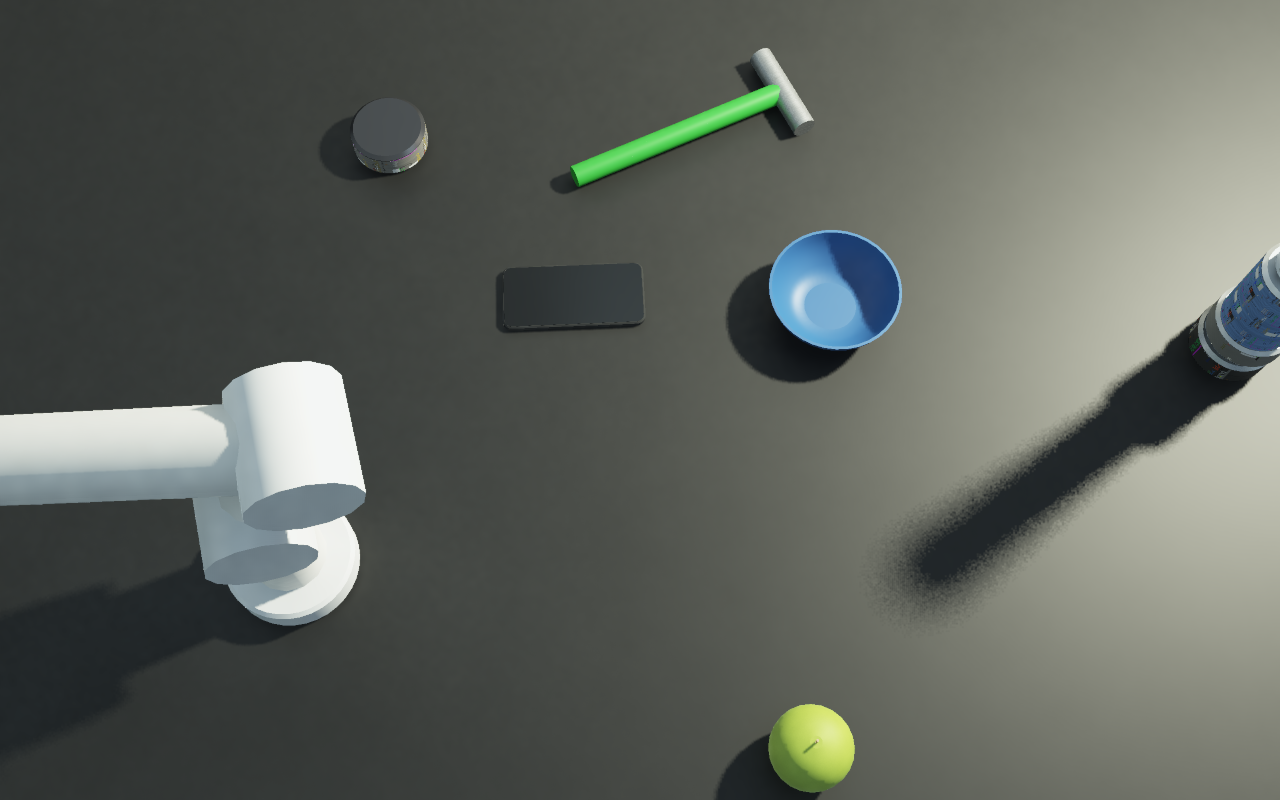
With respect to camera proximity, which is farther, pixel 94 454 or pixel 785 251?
pixel 785 251

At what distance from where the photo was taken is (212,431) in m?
1.134

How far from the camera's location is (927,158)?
63.76 inches

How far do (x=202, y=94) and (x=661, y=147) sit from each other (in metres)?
0.542

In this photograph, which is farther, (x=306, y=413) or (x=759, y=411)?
(x=759, y=411)

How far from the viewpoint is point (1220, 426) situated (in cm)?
149.8

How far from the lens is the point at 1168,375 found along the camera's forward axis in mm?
1520

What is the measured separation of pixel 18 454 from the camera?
1151 millimetres

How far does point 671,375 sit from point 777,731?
40.2 cm

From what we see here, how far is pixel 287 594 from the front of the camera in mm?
1382

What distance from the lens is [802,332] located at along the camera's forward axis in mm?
1519

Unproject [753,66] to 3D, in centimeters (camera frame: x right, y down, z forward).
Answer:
(13.3, -39.2, 165.1)

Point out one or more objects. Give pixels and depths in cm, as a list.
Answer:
- hammer (706, 122): 160.6 cm
- phone (573, 296): 153.8 cm

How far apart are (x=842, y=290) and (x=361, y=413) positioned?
1.772 feet

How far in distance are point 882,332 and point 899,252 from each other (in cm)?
13.4

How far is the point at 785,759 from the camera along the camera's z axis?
51.21 inches

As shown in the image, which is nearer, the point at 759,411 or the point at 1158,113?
the point at 759,411

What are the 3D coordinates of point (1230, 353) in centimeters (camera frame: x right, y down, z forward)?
(62.0, -4.9, 147.3)
